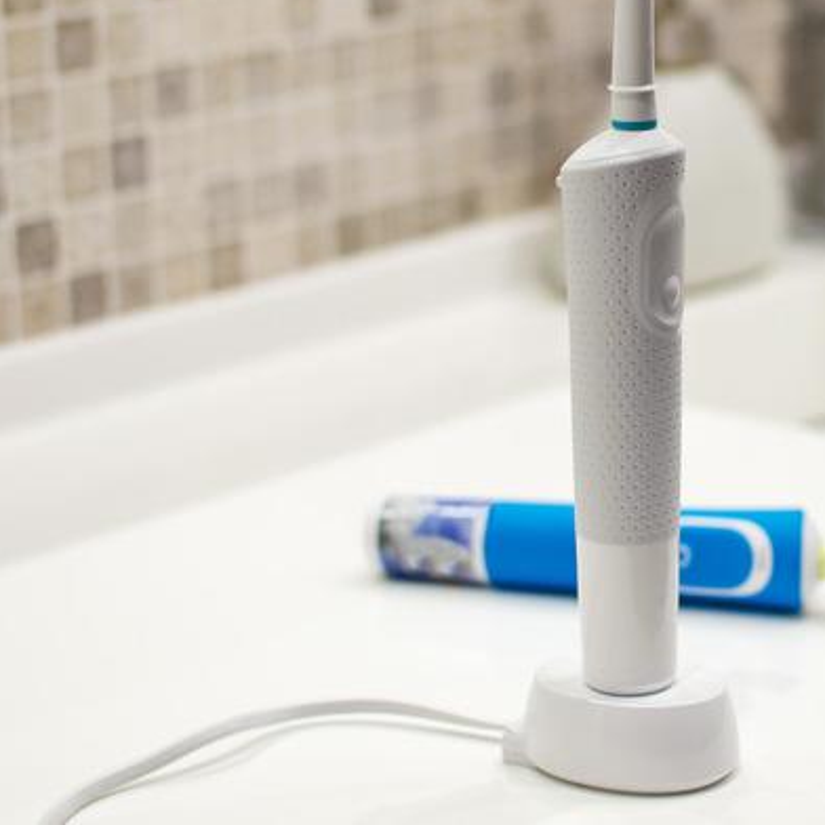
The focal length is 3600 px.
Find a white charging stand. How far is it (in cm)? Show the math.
Location: (628, 733)
Edge pixels: (508, 735), (737, 739)
Size in the image = √((737 − 508)² + (739 − 735)²) = 229 px
Physical size ≈ 6.4 cm
Distance from the camera = focal length × physical size / size in the image = 3600 × 6.4 / 229 = 100.6 cm
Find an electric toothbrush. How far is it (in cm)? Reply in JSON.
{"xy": [615, 445], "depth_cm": 97.4}
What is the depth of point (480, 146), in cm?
149.6
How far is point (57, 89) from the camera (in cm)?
129.4
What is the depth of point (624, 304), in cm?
96.3
